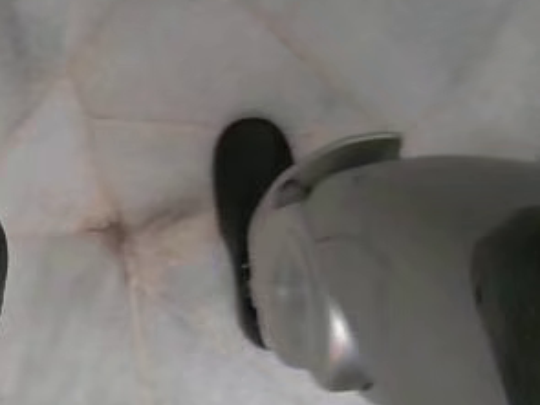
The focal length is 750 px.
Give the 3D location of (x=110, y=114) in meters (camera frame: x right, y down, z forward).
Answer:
(-0.127, -0.070, 0.584)

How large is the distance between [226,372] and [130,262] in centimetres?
12.2

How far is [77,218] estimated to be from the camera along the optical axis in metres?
0.593

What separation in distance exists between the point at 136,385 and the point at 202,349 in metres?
0.064

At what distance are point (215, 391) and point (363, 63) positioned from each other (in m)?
0.294

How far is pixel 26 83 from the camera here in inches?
22.64

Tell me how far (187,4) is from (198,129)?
0.320 feet

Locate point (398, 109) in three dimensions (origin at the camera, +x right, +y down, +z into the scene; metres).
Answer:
(0.100, -0.074, 0.605)

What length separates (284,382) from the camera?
0.624 meters

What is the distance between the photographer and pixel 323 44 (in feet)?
1.944

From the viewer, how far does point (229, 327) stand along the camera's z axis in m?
0.615

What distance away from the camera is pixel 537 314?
91 mm

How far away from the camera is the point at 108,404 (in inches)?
24.27

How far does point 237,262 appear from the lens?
1.979 feet

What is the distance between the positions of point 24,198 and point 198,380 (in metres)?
0.208

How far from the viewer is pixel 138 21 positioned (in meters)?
0.576

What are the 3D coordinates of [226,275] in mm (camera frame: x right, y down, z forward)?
(-37, 60, 609)

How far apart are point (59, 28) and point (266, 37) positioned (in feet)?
0.534
